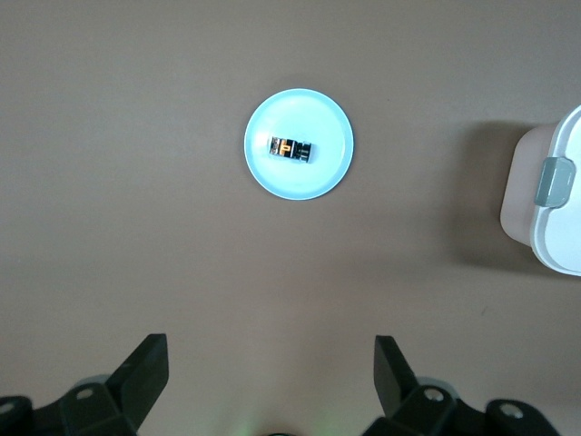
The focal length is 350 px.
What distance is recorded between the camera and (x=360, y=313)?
65.9cm

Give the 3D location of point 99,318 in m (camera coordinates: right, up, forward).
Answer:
(-0.377, -0.188, 0.679)

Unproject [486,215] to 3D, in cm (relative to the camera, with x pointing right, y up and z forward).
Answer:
(34.3, 1.1, 62.3)

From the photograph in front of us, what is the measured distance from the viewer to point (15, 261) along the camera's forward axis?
26.25 inches

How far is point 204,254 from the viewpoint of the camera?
25.69 inches

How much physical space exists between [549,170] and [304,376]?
53.5 centimetres

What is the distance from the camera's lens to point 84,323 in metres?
0.682

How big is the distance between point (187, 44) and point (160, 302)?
467mm

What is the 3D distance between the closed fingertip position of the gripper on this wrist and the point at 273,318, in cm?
51.8

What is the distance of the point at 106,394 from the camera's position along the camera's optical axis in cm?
10.4

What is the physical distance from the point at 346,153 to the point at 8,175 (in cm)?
61.7

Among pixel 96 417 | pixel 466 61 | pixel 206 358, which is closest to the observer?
pixel 96 417

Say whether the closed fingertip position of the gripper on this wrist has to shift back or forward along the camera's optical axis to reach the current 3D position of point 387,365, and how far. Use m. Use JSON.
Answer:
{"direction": "back", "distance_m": 0.034}

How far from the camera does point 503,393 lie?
2.208 ft

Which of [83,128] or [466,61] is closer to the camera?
[466,61]

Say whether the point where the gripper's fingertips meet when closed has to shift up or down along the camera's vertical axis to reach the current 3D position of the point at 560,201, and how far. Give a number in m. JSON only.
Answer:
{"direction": "up", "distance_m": 0.090}

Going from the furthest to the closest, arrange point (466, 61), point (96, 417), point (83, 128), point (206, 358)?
point (206, 358) → point (83, 128) → point (466, 61) → point (96, 417)

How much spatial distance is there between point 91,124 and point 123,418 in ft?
2.172

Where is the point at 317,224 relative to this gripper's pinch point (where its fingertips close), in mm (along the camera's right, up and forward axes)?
(53, 57, 473)

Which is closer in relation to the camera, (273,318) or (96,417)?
(96,417)

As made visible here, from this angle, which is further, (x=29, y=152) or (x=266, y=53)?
(x=29, y=152)

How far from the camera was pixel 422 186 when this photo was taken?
619mm

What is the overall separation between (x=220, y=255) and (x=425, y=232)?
1.233 feet

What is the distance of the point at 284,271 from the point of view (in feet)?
2.140

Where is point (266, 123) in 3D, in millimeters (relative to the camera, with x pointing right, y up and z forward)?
(-46, 170, 604)

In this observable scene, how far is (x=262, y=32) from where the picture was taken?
589 mm

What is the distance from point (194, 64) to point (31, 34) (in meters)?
0.287
